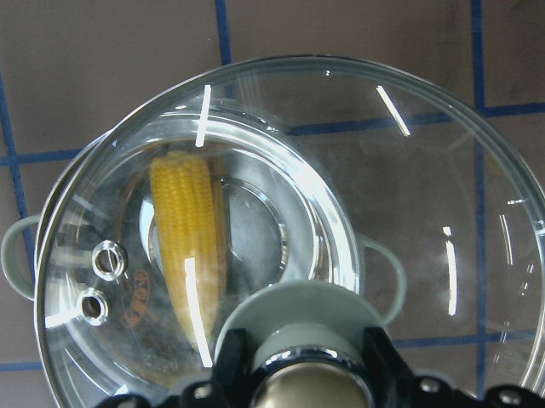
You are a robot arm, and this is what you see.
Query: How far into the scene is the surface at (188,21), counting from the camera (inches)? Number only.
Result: 15.1
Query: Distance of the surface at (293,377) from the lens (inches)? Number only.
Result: 4.7
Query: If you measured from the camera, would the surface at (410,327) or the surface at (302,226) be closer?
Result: surface at (302,226)
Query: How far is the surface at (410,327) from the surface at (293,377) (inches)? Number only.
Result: 13.6
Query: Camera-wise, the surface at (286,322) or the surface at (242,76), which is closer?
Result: surface at (286,322)
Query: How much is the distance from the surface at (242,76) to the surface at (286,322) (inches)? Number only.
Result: 4.7
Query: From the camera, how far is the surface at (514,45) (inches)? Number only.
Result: 14.7
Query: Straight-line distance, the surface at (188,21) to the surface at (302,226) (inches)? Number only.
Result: 9.4
